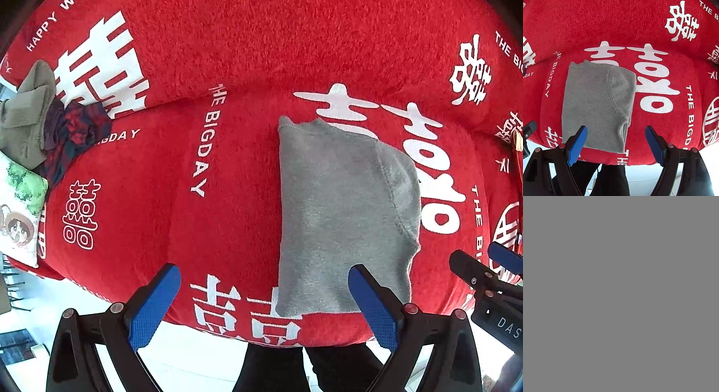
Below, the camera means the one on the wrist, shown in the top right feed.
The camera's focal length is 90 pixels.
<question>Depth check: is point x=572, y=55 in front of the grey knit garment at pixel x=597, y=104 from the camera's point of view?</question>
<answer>No</answer>
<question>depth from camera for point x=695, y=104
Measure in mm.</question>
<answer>Looks like 293 millimeters.</answer>
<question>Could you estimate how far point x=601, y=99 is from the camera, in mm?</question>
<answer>That's 261 millimeters.</answer>
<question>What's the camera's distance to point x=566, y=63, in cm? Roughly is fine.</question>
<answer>Point x=566, y=63 sits about 36 centimeters away.</answer>
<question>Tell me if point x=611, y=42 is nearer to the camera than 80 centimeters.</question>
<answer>Yes</answer>
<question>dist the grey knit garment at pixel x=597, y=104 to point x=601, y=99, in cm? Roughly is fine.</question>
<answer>approx 2 centimeters</answer>
